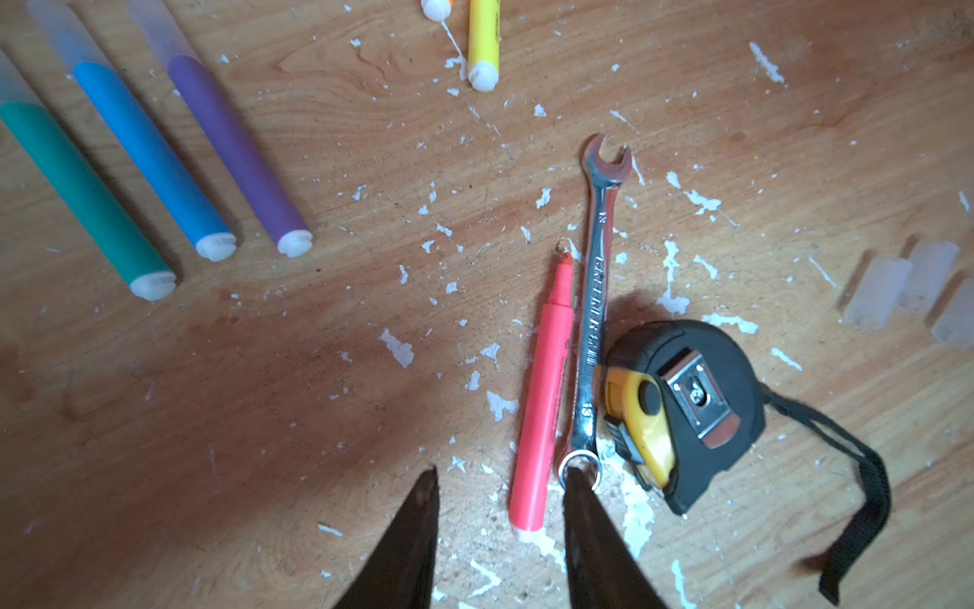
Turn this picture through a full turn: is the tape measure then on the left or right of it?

right

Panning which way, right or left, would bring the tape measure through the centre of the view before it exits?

right

